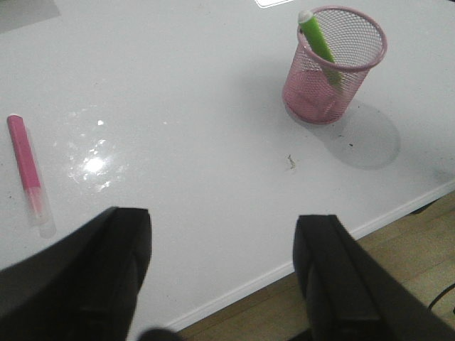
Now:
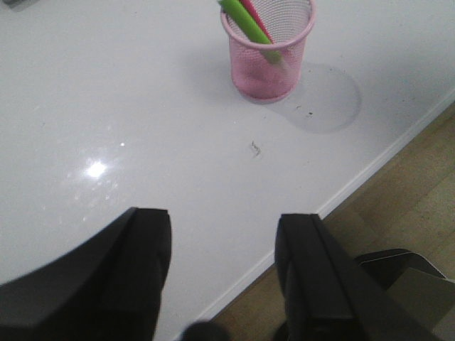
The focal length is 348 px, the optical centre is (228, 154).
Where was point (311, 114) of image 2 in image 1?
[351, 145]
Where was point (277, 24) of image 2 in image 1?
[341, 55]
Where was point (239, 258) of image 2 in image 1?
[251, 262]
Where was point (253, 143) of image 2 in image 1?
[289, 157]
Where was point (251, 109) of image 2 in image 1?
[294, 126]
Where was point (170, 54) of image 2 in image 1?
[229, 58]
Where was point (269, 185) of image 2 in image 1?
[296, 201]
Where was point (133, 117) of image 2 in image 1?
[180, 103]
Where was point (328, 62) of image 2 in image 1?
[375, 105]
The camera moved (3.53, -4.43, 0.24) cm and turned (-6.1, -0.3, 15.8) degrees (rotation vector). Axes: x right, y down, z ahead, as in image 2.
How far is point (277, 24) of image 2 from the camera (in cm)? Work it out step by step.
Same point in image 1: (341, 55)
Lens distortion: small
With the camera's turn undone = (341, 55) rotated by (6.1, 0.3, -15.8) degrees = (310, -15)
Disparity in y = -15 - 24 = -39 px
Pixels from centre = -15 - 154 = -169 px
Depth = (focal length * move down - pixels from centre * move ahead) / disparity = (348 * (-4.43) - (-169) * 0.24) / (-39) = (-1541.64 - (-40.56)) / (-39) = -1501.08 / (-39) = 38.5 cm
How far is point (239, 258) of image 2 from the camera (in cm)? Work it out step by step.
Same point in image 1: (251, 262)
Lens distortion: small
With the camera's turn undone = (251, 262) rotated by (6.1, 0.3, -15.8) degrees = (275, 213)
Disparity in y = 213 - 258 = -45 px
Pixels from centre = 213 - 154 = 59 px
Depth = (focal length * move down - pixels from centre * move ahead) / disparity = (348 * (-4.43) - 59 * 0.24) / (-45) = (-1541.64 - 14.16) / (-45) = -1555.8 / (-45) = 34.6 cm
